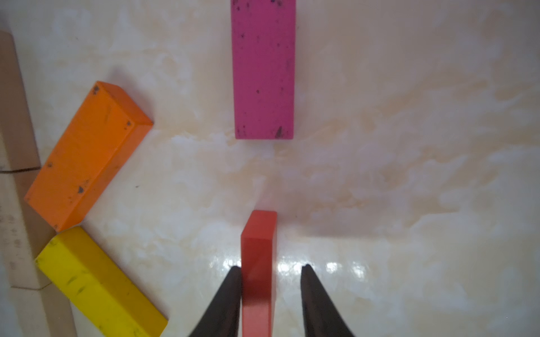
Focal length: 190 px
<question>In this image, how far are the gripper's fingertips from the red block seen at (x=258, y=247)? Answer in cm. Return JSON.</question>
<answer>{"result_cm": 2.0}</answer>
